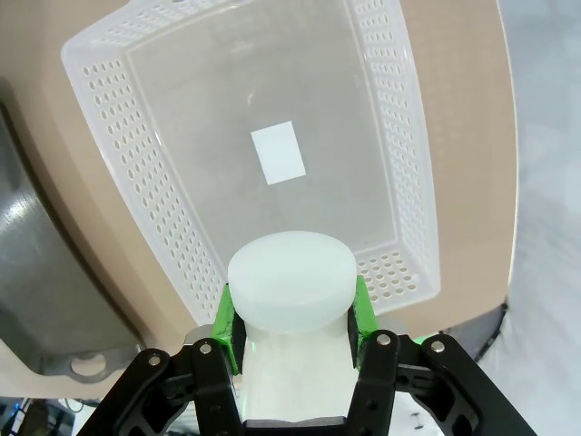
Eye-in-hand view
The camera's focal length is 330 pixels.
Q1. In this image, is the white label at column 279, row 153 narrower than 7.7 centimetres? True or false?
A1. True

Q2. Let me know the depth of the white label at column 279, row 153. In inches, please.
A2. I'd say 11.0 inches.

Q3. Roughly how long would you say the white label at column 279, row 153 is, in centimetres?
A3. 5.1 centimetres or so.

